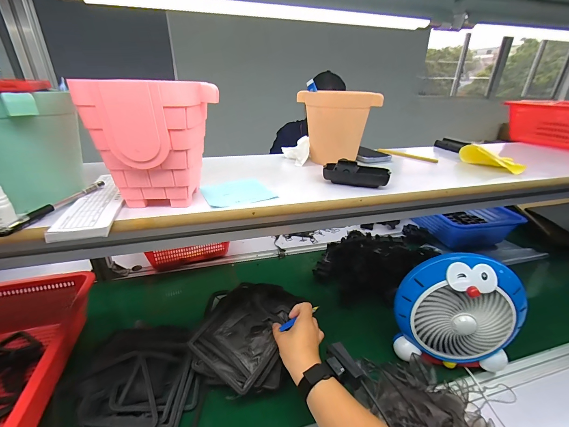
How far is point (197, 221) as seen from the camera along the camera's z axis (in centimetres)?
37.6

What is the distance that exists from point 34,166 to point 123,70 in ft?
3.858

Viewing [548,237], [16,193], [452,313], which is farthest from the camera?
[548,237]

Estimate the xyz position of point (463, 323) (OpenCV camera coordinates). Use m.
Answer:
(0.335, 0.206, 0.516)

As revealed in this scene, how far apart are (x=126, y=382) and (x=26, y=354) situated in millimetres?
259

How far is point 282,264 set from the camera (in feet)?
2.964

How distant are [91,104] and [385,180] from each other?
41.1cm

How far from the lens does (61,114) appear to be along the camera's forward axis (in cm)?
34.6

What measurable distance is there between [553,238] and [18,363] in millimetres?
1625

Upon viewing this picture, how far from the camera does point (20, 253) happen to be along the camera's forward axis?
13.72 inches

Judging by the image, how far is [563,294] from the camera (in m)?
1.164

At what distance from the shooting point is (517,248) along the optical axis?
0.969 metres

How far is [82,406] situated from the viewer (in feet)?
1.491

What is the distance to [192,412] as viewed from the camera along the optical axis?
488 millimetres

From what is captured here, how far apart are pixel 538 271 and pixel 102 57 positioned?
6.936 ft

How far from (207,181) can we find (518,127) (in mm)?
1005

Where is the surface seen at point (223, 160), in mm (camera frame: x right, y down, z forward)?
(-136, -117, 608)

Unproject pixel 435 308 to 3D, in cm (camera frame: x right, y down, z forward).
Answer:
(29.1, 18.2, 52.9)

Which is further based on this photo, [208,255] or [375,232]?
[375,232]

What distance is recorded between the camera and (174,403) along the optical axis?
486 millimetres

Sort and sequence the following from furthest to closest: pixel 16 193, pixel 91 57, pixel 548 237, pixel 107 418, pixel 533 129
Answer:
1. pixel 91 57
2. pixel 548 237
3. pixel 533 129
4. pixel 107 418
5. pixel 16 193

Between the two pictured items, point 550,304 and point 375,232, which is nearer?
point 375,232

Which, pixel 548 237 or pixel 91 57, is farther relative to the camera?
pixel 91 57
